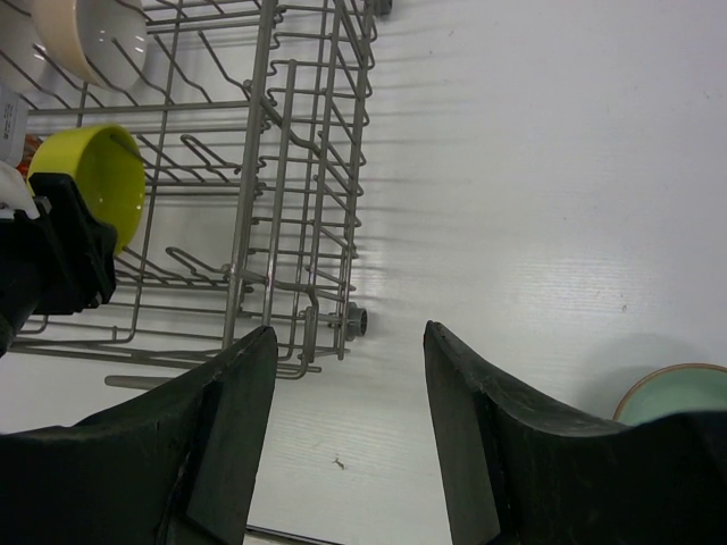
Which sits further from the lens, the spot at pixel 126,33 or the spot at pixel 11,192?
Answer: the spot at pixel 126,33
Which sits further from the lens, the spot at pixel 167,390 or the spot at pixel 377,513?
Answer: the spot at pixel 377,513
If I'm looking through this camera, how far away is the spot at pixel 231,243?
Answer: 0.462m
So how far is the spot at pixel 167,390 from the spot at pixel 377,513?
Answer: 0.373m
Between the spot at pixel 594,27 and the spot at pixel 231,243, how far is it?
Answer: 0.407m
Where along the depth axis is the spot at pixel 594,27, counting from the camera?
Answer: 0.414m
